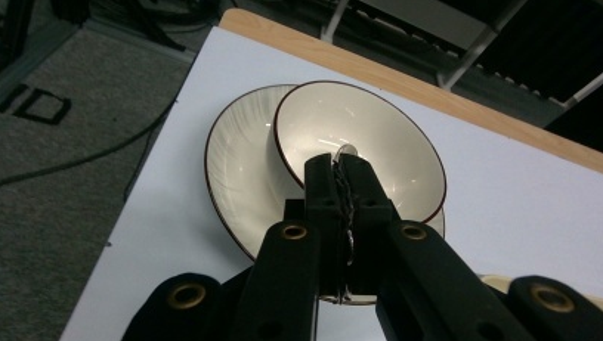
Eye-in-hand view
In this image, which is closer: the surface at x=40, y=39 or the surface at x=389, y=31?
surface at x=40, y=39
Find the difference in distance from the camera, the surface at x=243, y=232 versus the surface at x=331, y=170. (in millimeters)
72
Say the depth of the surface at x=430, y=40. (in millimeters)
2048
Which is the far one, the surface at x=475, y=95 or the surface at x=191, y=207?
surface at x=475, y=95
Say how far the surface at x=430, y=40 is from the surface at x=331, y=170. (in millimeters)
2265
Let me check the distance from the surface at x=40, y=39 to the surface at x=191, y=207. (in millimeters)
1236
